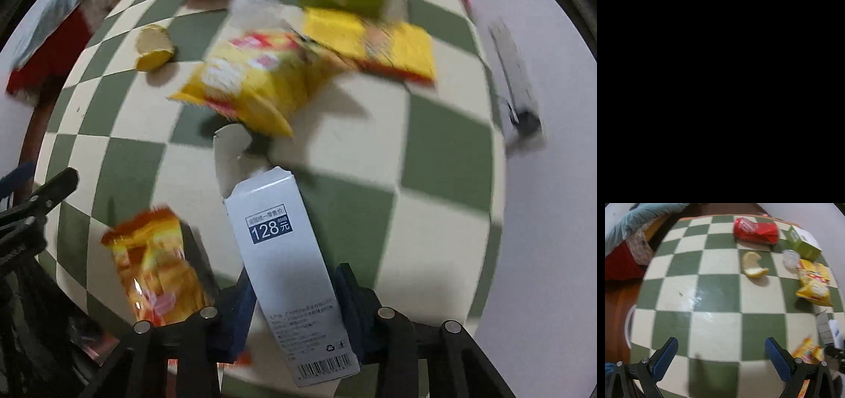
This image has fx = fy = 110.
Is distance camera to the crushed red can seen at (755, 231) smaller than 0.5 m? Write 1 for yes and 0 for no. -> 1
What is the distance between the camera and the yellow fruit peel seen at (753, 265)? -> 0.193 m.
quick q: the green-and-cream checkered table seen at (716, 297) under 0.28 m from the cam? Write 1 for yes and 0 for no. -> 1
